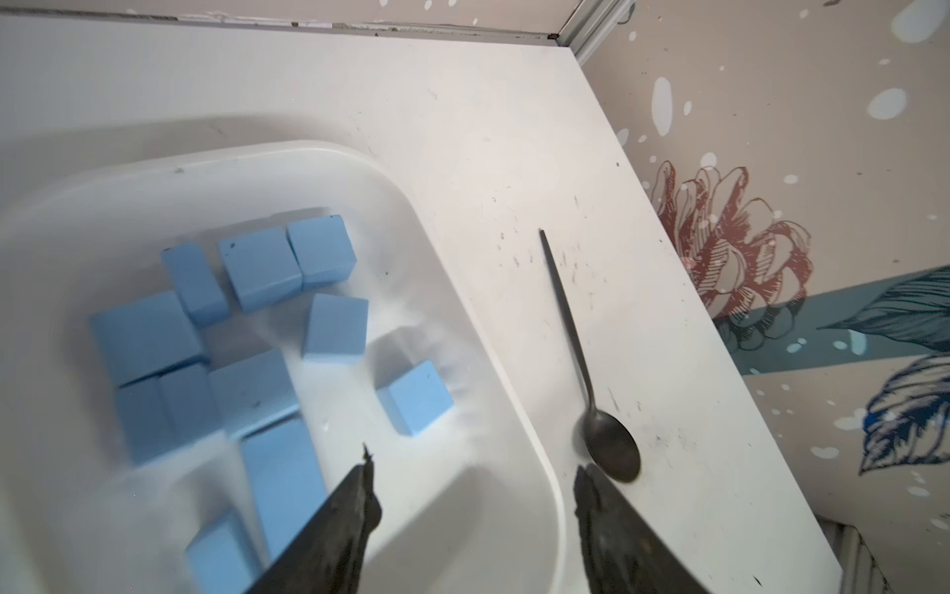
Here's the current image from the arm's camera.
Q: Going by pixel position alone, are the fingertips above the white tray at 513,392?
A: No
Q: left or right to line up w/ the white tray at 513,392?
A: Right
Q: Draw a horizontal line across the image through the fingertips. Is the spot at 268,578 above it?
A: No
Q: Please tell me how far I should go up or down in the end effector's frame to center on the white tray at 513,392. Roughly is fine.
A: 4 centimeters down
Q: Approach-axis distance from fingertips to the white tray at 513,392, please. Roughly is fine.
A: 7 centimeters
